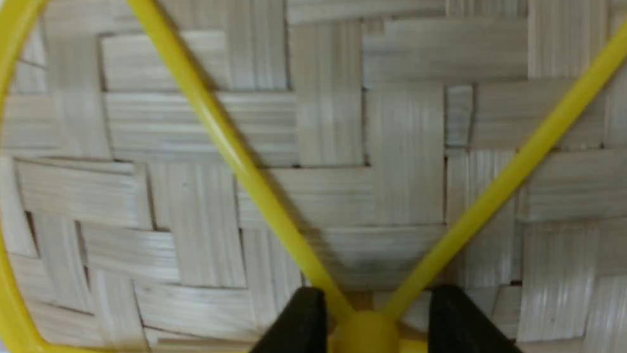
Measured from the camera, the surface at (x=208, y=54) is 4.6 inches away.
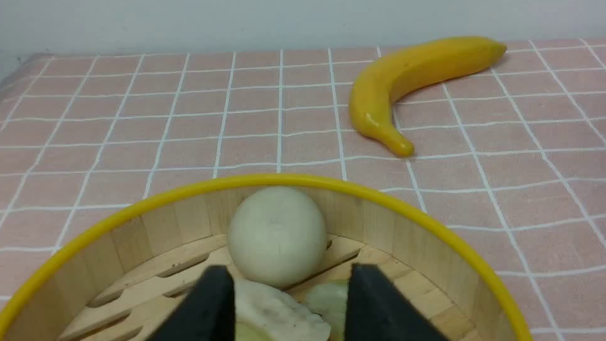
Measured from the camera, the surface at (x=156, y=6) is 21.0 inches away.
